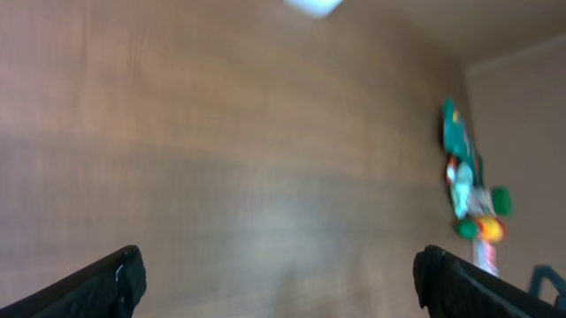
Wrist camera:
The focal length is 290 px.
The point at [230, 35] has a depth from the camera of 0.313 m.
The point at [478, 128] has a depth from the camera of 0.829 m.
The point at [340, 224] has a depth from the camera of 0.375 m.
